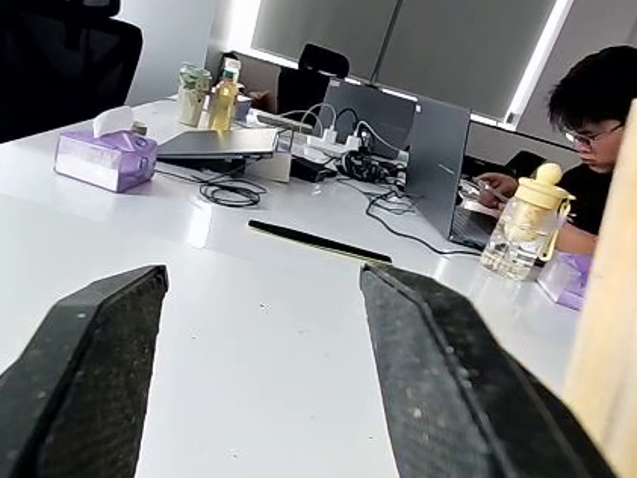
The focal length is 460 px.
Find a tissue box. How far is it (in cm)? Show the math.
Location: (117, 161)
Edges: (104, 188), (106, 135)
Span in pixels = sqrt((106 - 104)^2 + (188 - 135)^2) = 53 px
Physical span ≈ 7.2 cm
Distance = focal length * physical span / span in pixels = 460 * 7.2 / 53 = 62.5 cm
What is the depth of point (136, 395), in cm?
8.1
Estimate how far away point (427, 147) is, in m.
0.968
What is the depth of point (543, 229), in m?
0.710
